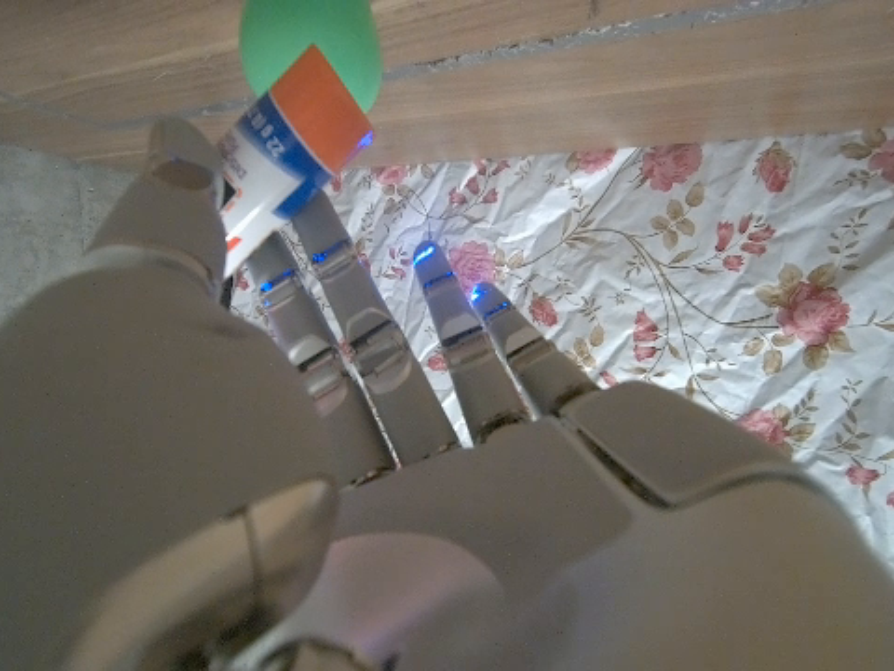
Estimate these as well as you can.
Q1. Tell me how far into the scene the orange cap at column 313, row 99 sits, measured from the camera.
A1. 0.110 m

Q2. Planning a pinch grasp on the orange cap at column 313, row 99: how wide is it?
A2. 0.018 m

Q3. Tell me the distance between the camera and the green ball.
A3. 0.185 m

